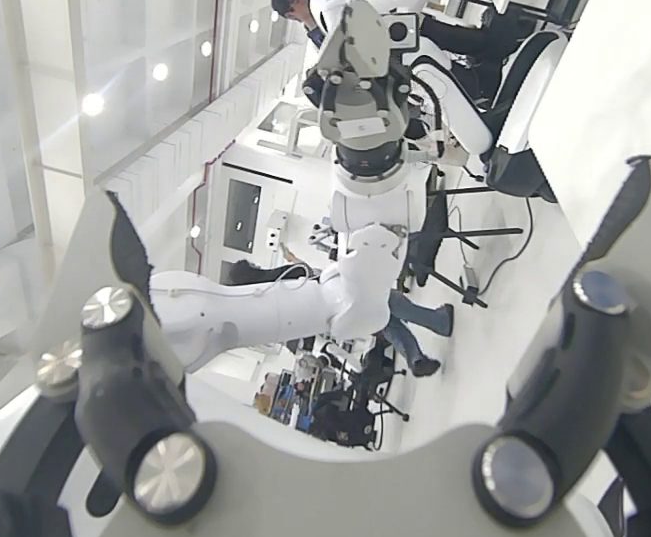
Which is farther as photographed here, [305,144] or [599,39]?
[305,144]

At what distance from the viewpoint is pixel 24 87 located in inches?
139.91

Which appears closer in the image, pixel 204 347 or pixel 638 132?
pixel 638 132

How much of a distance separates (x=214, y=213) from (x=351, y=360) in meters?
2.54

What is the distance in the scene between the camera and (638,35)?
37.5cm

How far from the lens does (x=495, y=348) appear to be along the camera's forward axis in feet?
8.20

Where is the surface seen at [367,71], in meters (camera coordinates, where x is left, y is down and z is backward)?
(-0.031, -0.135, -0.281)

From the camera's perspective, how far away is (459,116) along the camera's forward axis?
177.4cm

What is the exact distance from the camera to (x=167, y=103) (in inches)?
207.73

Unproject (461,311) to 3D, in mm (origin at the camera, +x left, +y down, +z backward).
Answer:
(-1002, 259, -3260)

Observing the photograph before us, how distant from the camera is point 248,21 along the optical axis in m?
5.50

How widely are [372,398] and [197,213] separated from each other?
3107 millimetres

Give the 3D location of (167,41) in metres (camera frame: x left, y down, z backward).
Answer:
(1.713, -2.524, -4.634)

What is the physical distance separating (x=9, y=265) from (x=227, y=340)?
4444 millimetres

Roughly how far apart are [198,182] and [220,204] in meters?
0.39

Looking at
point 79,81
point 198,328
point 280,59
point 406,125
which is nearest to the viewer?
point 406,125

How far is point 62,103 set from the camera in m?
3.71

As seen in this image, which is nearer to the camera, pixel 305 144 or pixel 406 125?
pixel 406 125

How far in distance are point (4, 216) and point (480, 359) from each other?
410.3cm

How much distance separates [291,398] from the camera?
491.2cm

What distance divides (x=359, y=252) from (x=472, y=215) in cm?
311.3

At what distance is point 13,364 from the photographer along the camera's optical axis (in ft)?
16.23

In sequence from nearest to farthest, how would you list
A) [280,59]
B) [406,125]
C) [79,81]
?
[406,125], [79,81], [280,59]
